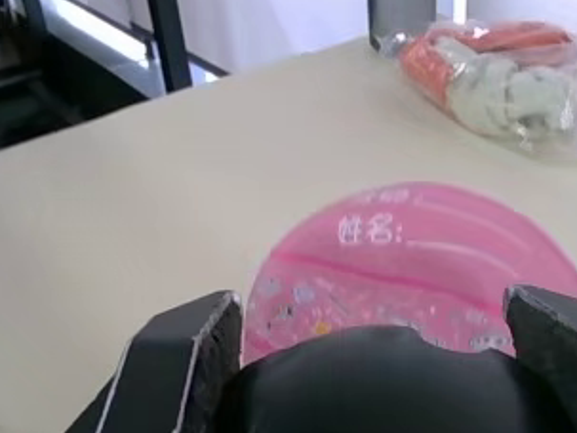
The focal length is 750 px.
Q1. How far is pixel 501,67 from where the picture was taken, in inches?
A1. approximately 28 inches

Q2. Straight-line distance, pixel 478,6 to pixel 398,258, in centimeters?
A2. approximately 81 centimeters

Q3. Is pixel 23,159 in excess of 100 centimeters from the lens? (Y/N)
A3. N

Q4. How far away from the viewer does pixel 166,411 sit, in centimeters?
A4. approximately 7 centimeters

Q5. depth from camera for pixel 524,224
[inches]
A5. approximately 13 inches

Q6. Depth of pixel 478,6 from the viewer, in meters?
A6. approximately 1.04 meters

